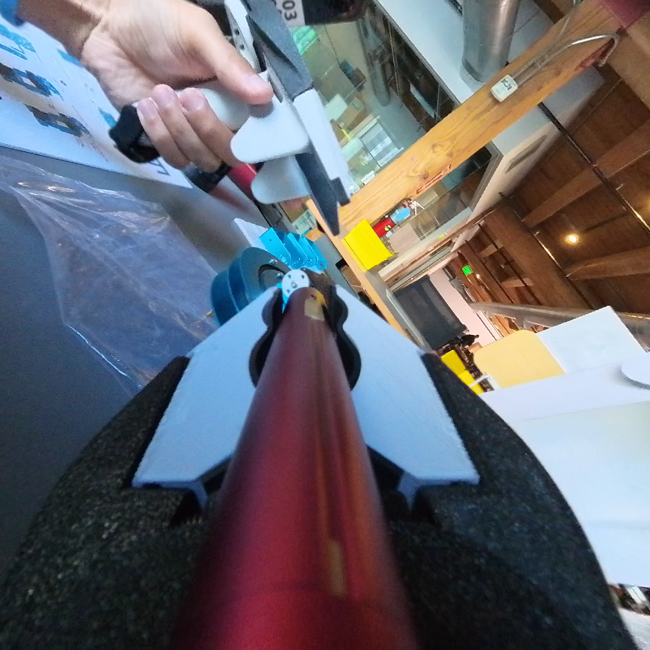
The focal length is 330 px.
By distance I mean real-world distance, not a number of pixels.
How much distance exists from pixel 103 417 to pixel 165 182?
0.30m

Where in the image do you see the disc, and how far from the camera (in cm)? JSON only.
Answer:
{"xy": [240, 279], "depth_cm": 20.4}

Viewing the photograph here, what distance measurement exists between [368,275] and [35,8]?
1.33 m

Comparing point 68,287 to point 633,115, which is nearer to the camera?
point 68,287

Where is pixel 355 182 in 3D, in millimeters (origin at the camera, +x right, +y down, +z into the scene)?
(383, -1873, 4271)

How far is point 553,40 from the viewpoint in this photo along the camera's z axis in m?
2.21

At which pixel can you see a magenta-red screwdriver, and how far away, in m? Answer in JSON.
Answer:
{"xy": [299, 482], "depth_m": 0.050}

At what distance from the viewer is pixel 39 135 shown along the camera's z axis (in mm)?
233

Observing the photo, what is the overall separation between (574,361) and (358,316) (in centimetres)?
138.5

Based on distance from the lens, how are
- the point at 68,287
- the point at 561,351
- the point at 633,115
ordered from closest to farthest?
the point at 68,287 → the point at 561,351 → the point at 633,115

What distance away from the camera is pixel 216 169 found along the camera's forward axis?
240 mm

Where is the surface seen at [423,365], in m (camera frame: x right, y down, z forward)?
(0.027, 0.011, 0.091)

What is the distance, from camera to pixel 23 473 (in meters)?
0.12

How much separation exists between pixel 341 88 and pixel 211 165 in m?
4.98

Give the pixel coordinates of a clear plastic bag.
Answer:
(109, 249)

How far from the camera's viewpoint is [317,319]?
0.11m

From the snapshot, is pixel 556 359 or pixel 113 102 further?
pixel 556 359

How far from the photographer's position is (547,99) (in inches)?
138.72

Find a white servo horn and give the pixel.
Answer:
[295,283]

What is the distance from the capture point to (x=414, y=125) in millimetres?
4229

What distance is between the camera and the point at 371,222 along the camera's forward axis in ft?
8.68
